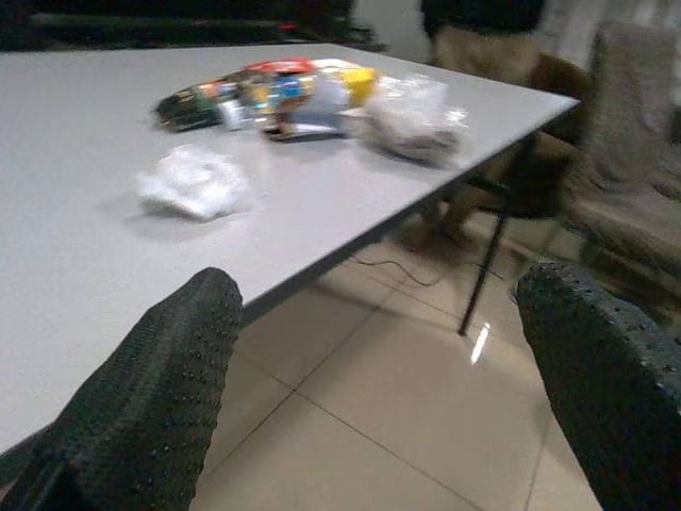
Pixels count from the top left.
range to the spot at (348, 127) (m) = 0.492
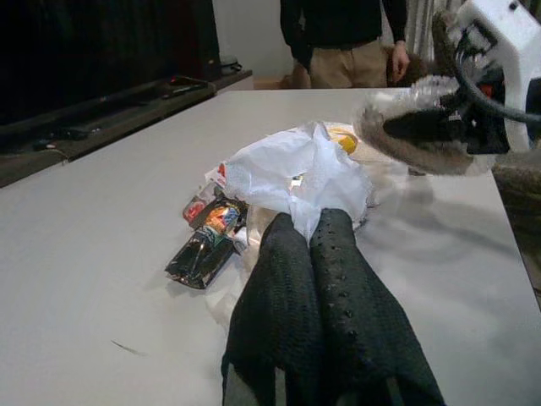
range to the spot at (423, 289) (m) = 0.281
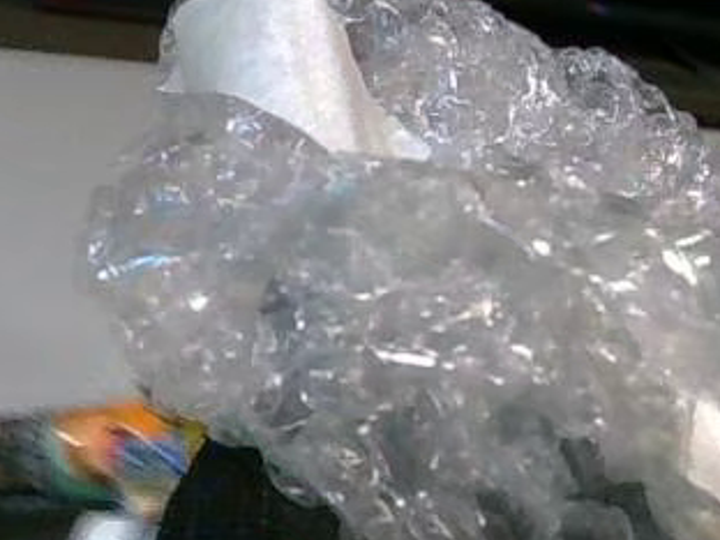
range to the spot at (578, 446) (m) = 0.067
